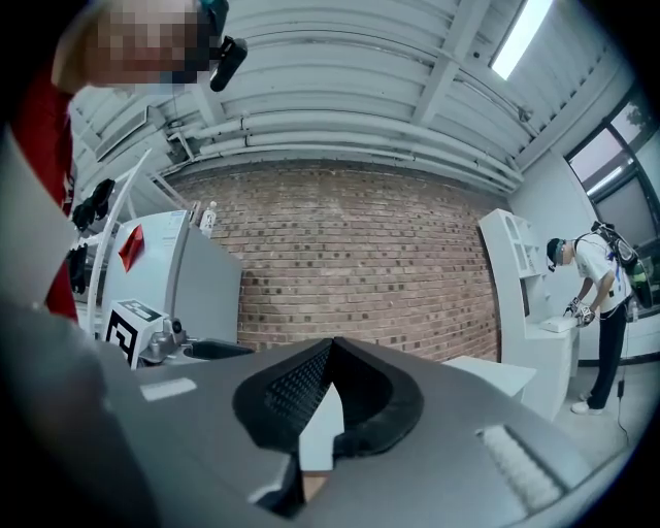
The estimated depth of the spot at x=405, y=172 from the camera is 53 inches.
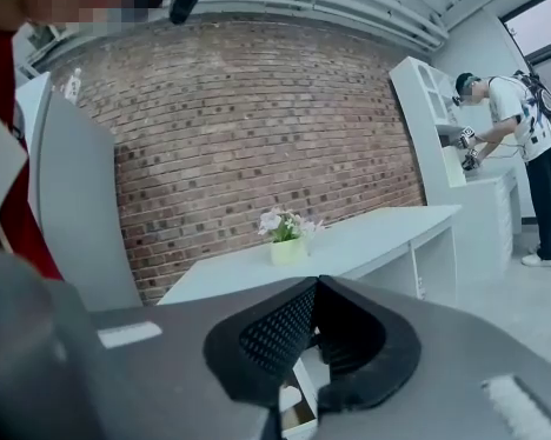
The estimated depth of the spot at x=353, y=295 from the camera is 3 inches.
